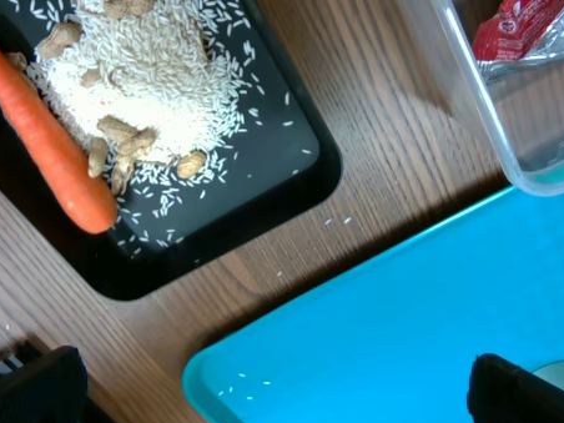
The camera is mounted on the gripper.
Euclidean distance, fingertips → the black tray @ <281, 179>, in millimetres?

The black tray @ <281, 179> is located 195 mm from the end effector's fingertips.

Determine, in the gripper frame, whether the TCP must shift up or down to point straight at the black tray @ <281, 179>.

For pointing at the black tray @ <281, 179>, the required vertical shift in the end effector's frame is down.

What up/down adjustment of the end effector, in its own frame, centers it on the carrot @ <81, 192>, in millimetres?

The gripper's vertical error to the carrot @ <81, 192>, expressed in its own frame, is 22 mm down.

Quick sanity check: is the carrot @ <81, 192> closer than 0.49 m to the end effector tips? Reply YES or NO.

YES

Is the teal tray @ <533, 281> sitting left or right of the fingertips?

With the gripper as reference, the teal tray @ <533, 281> sits to the right.

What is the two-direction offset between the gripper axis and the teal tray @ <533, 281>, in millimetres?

The alignment correction needed for the teal tray @ <533, 281> in the gripper frame is 198 mm to the right and 104 mm down.

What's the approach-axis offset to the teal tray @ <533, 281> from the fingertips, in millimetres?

Counting only the direction the gripper points, the teal tray @ <533, 281> is ahead of the jaw tips by 191 mm.

